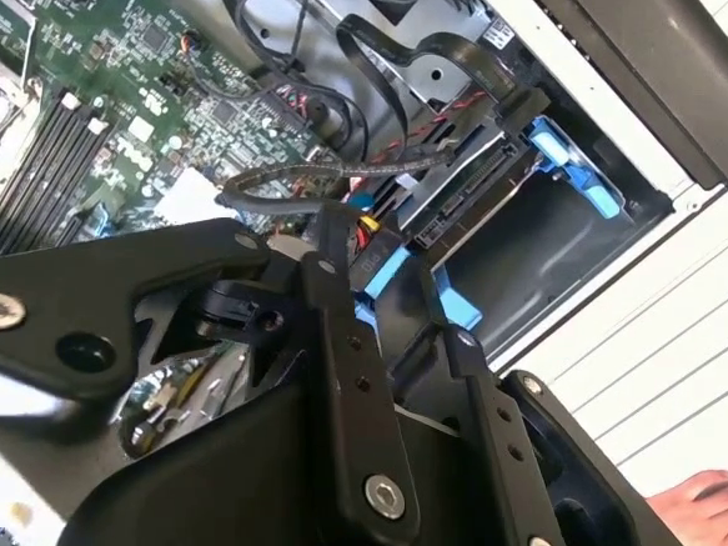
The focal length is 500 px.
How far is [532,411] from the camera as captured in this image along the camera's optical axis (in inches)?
4.28

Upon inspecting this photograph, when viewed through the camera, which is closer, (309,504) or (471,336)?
(309,504)

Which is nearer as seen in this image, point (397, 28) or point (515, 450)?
point (515, 450)

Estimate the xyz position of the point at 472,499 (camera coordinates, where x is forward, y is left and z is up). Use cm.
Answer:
(8.1, -1.8, -3.7)

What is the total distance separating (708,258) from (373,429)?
1.254 ft

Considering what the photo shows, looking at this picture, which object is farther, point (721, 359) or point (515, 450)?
point (721, 359)

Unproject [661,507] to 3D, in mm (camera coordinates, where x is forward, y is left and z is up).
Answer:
(590, -355, -280)

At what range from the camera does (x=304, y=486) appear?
0.231ft

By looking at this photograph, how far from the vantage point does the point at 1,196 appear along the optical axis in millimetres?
348

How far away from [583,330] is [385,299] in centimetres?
28.9

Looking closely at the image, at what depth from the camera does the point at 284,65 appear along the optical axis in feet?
1.02

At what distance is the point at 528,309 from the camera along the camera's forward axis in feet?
0.75

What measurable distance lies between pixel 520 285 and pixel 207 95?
0.750 feet

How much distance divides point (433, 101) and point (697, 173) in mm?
119

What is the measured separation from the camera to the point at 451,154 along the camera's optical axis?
22.6 cm

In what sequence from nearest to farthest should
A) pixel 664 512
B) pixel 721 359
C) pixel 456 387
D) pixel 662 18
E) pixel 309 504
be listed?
1. pixel 309 504
2. pixel 456 387
3. pixel 662 18
4. pixel 721 359
5. pixel 664 512

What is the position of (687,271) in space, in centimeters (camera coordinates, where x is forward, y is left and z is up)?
(36.8, -23.9, 0.1)

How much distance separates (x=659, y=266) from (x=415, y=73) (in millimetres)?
251

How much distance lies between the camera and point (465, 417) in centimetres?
9.6

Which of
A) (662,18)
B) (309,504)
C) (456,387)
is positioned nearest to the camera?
(309,504)

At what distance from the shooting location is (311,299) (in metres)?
0.10

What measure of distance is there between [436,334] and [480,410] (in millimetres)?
33

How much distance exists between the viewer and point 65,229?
1.150 feet
